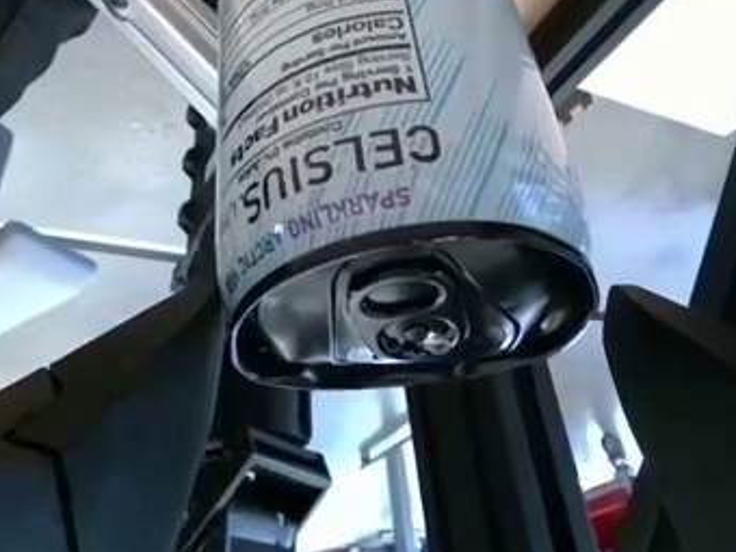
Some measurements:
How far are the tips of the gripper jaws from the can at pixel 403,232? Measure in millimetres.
23 mm.
